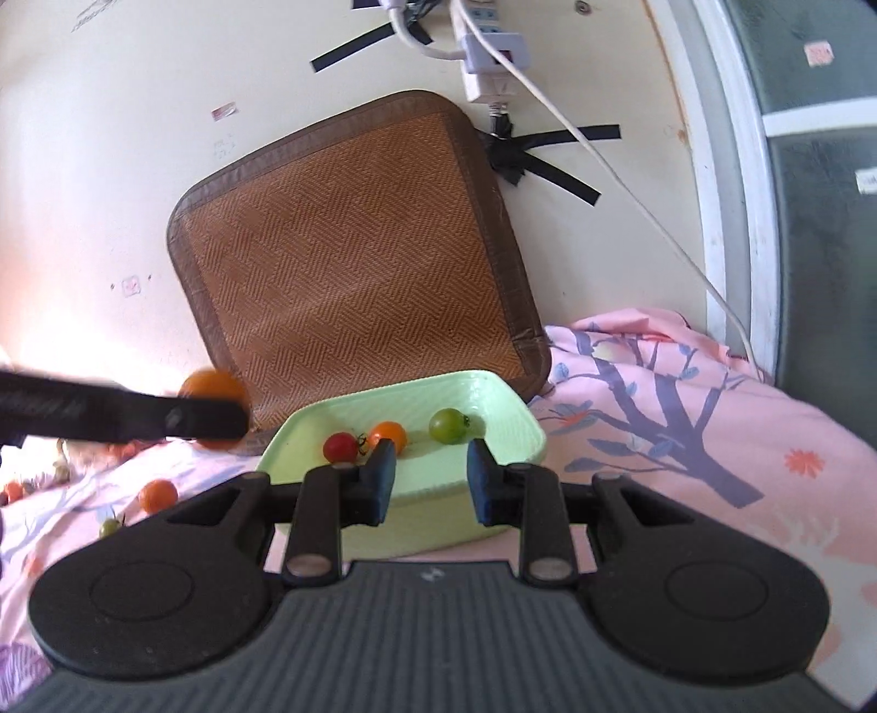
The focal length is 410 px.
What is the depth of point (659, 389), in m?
0.308
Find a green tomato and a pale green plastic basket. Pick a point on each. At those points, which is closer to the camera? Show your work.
Green tomato: pixel (449, 426), depth: about 31.6 cm
Pale green plastic basket: pixel (431, 513), depth: about 19.1 cm
Comparison: 19.1 < 31.6
Closer: pale green plastic basket
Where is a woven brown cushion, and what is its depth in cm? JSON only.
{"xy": [354, 256], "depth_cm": 41.8}
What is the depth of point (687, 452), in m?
0.234
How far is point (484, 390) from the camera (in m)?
0.328
